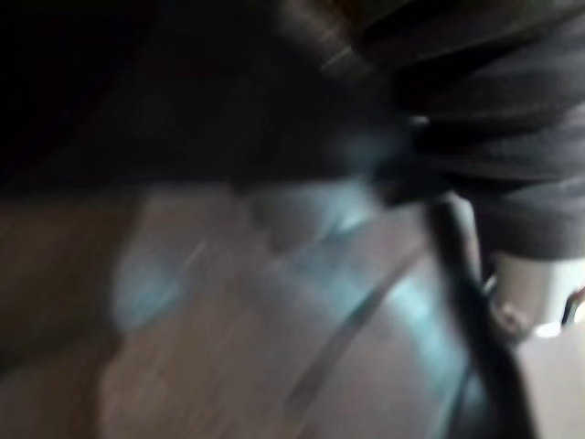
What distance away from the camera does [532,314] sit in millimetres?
138

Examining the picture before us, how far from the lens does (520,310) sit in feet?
0.46

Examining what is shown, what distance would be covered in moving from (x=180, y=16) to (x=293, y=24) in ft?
0.12

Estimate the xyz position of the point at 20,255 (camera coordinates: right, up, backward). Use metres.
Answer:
(-0.125, -0.013, -0.123)

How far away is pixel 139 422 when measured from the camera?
0.360ft

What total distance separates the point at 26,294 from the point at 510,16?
0.752ft

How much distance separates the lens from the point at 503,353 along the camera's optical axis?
0.554 ft

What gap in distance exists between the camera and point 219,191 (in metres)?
0.09

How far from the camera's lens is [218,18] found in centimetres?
7.5

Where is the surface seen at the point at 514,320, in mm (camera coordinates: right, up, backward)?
(113, -49, -147)

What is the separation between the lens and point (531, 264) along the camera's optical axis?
0.12 meters

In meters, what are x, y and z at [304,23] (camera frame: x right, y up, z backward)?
(0.001, 0.067, -0.091)

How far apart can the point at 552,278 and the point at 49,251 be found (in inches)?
8.98

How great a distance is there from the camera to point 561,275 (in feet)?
0.40

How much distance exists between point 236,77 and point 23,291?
0.446ft

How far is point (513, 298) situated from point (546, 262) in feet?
0.10

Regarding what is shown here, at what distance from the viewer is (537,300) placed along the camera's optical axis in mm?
133
